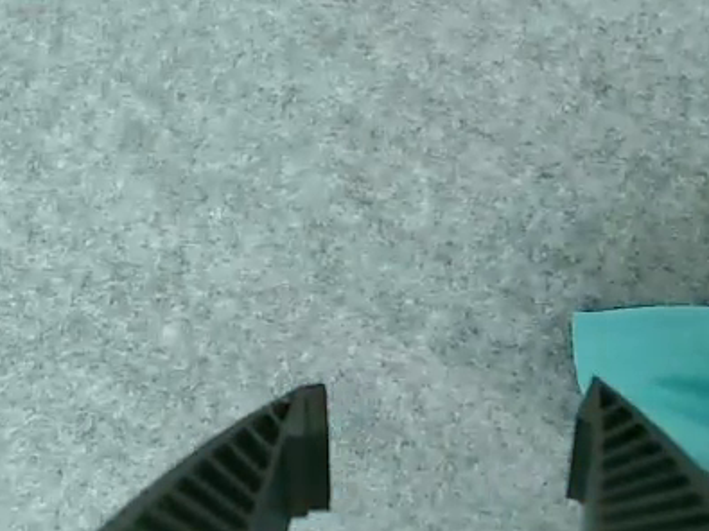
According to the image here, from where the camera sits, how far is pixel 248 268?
281 mm

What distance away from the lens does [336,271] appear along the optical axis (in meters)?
0.279

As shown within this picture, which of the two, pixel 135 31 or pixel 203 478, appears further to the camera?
pixel 135 31

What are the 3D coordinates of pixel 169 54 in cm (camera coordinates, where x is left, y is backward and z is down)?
(6.6, -29.1, -7.5)

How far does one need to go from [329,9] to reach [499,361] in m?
0.137

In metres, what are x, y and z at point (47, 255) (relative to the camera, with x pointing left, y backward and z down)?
(0.107, -0.285, -0.003)

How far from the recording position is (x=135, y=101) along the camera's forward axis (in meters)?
0.290

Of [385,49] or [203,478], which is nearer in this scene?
[203,478]

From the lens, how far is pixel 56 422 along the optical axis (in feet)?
0.915

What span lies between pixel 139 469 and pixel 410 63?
0.168m

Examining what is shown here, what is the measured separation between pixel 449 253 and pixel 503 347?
3.7 centimetres

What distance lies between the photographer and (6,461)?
278 millimetres

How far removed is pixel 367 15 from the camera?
0.288m

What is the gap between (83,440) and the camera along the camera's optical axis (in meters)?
0.278

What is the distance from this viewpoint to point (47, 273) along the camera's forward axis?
285 mm

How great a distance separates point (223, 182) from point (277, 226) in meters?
0.025

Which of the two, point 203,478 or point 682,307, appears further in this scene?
point 682,307

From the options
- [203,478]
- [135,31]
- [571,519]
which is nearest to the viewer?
[203,478]

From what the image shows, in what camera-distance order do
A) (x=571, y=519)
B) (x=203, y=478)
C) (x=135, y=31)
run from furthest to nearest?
(x=135, y=31) → (x=571, y=519) → (x=203, y=478)

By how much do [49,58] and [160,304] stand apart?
3.83 inches

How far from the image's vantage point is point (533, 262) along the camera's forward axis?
276 mm

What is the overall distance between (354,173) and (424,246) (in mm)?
36

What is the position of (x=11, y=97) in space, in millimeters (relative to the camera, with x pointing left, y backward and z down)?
(121, -292, -59)
